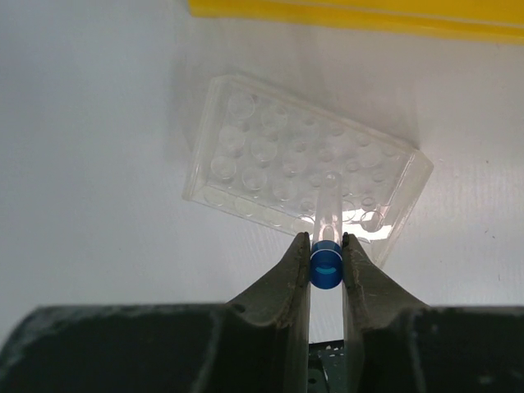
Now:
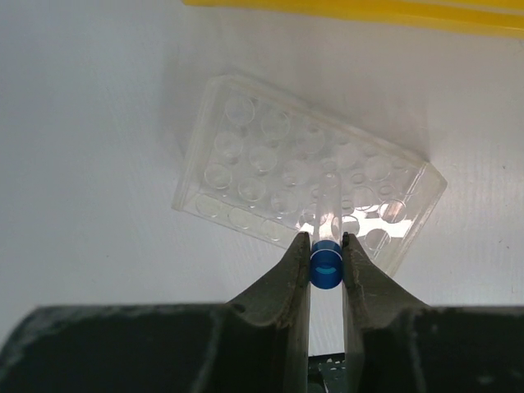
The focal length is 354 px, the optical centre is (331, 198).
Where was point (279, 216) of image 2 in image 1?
[281, 204]
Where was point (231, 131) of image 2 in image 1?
[235, 127]
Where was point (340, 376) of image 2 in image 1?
[339, 363]
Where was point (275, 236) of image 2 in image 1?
[277, 222]
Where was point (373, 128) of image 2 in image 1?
[365, 124]
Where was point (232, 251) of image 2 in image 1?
[235, 240]
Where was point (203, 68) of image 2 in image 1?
[210, 69]
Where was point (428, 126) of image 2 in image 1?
[416, 121]
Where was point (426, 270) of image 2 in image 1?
[417, 257]
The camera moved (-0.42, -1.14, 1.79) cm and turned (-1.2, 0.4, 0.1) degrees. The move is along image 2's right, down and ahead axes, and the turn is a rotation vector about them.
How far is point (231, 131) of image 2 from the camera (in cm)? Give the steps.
Same point in image 1: (235, 127)
Lens distortion: small
With the camera's turn undone = (235, 127) rotated by (1.2, -0.4, -0.1) degrees = (232, 119)
Parallax in y = 119 − 131 = -12 px
Pixels from centre = 119 − 198 = -79 px
Depth = (focal length × move down − pixels from centre × move ahead) / parallax = (354 × (-1.14) − (-79) × 1.79) / (-12) = (-403.56 − (-141.41)) / (-12) = -262.15 / (-12) = 21.8 cm
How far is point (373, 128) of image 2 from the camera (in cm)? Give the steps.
Same point in image 1: (365, 124)
Lens distortion: small
With the camera's turn undone = (365, 124) rotated by (1.2, -0.4, -0.1) degrees = (363, 116)
Parallax in y = 116 − 128 = -12 px
Pixels from centre = 116 − 198 = -82 px
Depth = (focal length × move down − pixels from centre × move ahead) / parallax = (354 × (-1.14) − (-82) × 1.79) / (-12) = (-403.56 − (-146.78)) / (-12) = -256.78 / (-12) = 21.4 cm
